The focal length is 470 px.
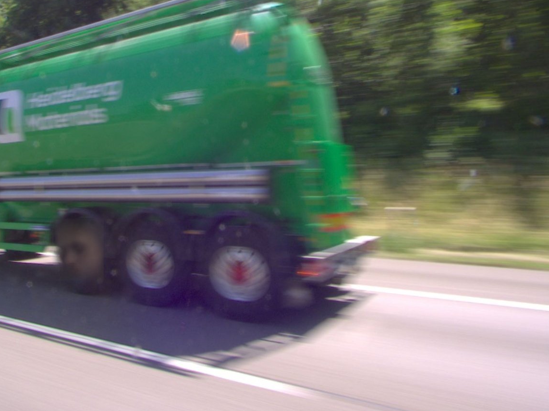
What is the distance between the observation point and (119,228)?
609cm

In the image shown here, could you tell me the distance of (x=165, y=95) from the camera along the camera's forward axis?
18.6ft

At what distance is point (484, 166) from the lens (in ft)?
48.6

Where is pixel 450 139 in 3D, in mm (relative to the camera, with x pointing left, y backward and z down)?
(-5312, -15350, -1961)

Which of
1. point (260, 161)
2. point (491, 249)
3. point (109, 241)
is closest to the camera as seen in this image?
point (260, 161)

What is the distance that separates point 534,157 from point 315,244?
12.1 m

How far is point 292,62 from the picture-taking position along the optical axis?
16.3ft

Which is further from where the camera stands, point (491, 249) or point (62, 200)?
point (491, 249)

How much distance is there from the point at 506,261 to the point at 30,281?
8.70 m

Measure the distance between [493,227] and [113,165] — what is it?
9.82m

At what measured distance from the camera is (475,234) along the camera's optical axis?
40.2ft

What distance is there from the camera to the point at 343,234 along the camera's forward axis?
16.2 ft

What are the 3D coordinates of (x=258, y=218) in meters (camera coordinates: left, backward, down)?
(0.21, -5.83, 0.16)

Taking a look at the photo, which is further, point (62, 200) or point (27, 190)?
point (27, 190)

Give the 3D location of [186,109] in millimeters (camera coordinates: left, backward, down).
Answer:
(1073, -5565, -1121)

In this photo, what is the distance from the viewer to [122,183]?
241 inches

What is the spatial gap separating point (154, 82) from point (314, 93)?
6.80 feet

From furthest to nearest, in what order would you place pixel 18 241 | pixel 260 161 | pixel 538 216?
pixel 538 216 → pixel 18 241 → pixel 260 161

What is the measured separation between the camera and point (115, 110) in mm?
6038

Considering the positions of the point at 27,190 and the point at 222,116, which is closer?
the point at 222,116

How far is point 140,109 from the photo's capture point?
586 centimetres

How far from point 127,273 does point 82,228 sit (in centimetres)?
99

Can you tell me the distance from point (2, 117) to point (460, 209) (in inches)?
466
